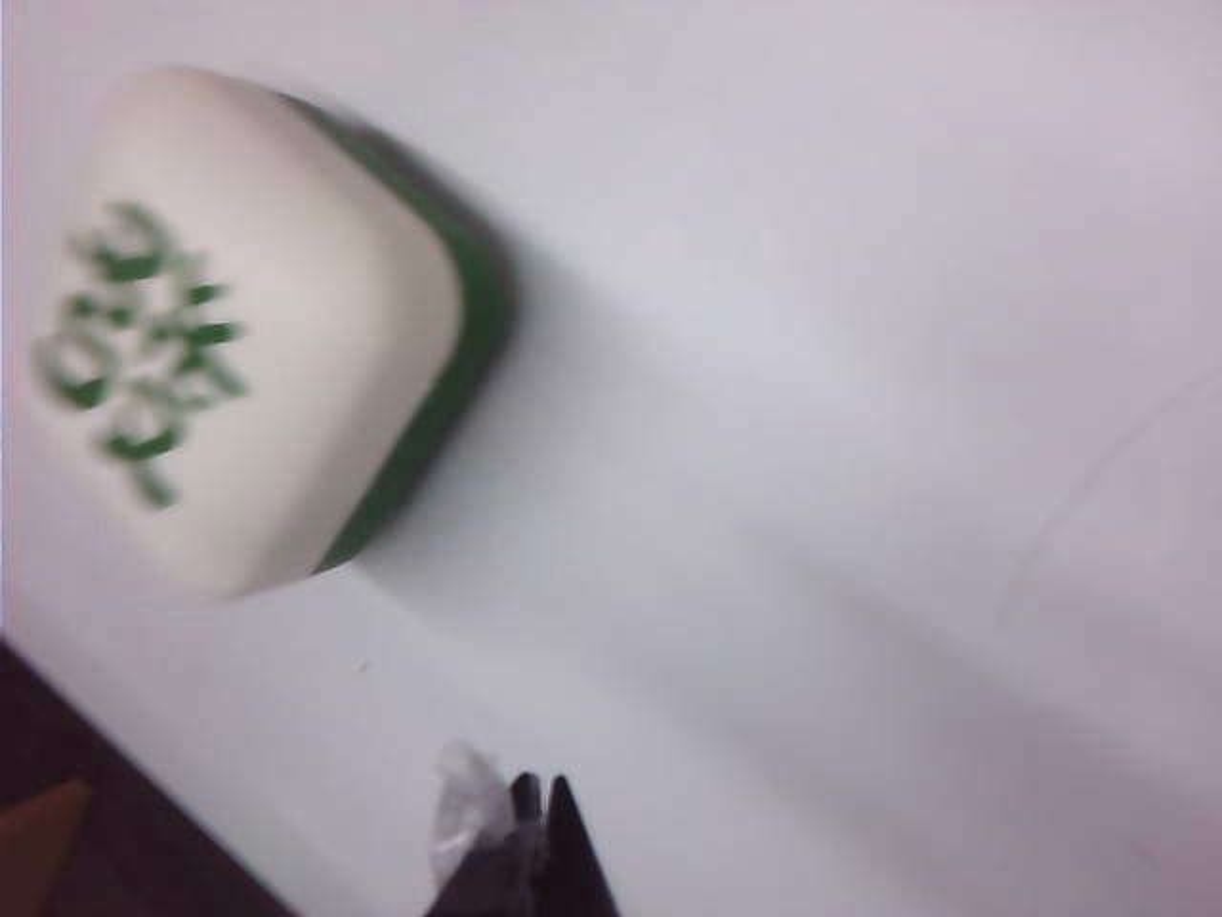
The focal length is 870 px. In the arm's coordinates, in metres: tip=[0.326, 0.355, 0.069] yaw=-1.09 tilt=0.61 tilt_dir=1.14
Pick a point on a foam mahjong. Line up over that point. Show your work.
Foam mahjong: at (249, 325)
Going straight down, the gripper lands at: (781, 590)
Gap right in the picture ≈ -0.093 m
Gap up in the picture ≈ 0.055 m
Picture right, in the arm's axes = (cos(yaw), sin(yaw)) = (cos(-1.09), sin(-1.09)) = (0.462, -0.887)
Picture up, in the arm's axes = (-sin(yaw), cos(yaw)) = (0.887, 0.462)
Move = gap right * picture right + gap up * picture up = -0.093 * (0.462, -0.887) + 0.055 * (0.887, 0.462) = (0.006, 0.108) m
Target = tip + move = (0.326, 0.355) + (0.006, 0.108) = (0.332, 0.463) m
Distance to move = sqrt(0.006^2 + 0.108^2) = 0.108 m
Already lined up (within 0.02 m)? 0.108 >= 0.02, so no
